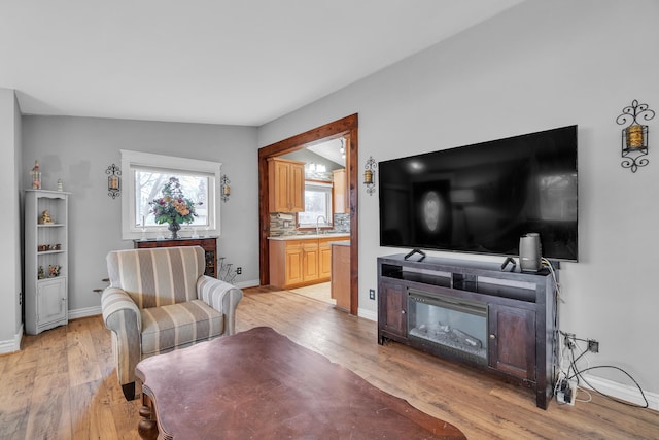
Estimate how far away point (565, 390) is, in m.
2.043
